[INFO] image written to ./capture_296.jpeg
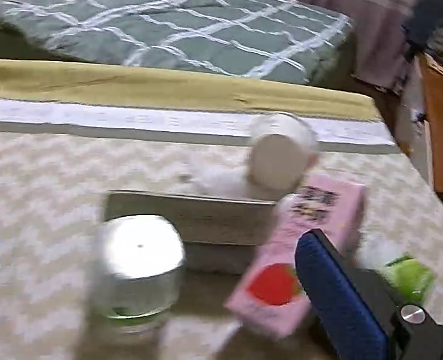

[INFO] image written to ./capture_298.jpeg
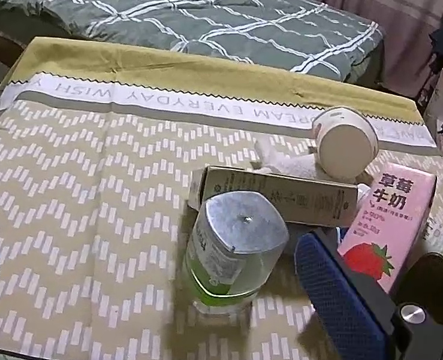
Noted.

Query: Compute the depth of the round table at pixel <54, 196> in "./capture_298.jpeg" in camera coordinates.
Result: 27.4 cm.
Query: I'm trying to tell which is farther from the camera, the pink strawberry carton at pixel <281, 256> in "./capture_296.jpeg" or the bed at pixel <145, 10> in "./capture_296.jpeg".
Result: The bed.
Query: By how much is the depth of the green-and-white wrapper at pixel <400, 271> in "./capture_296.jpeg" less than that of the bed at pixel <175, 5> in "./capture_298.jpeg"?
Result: 111.8 cm.
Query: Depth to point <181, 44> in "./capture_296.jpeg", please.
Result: 111.7 cm.
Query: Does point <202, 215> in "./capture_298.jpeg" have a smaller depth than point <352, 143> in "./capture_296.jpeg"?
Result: Yes.
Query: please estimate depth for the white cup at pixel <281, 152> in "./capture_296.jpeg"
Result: 33.7 cm.
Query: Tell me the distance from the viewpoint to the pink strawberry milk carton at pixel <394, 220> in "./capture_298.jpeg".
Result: 24.4 cm.
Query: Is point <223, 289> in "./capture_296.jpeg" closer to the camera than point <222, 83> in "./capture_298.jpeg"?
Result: Yes.
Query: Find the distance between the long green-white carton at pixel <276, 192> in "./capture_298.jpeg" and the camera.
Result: 24.9 cm.
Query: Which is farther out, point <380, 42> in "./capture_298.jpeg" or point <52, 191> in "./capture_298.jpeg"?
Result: Point <380, 42> in "./capture_298.jpeg".
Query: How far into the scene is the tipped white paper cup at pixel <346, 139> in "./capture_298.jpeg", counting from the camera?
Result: 33.9 cm.
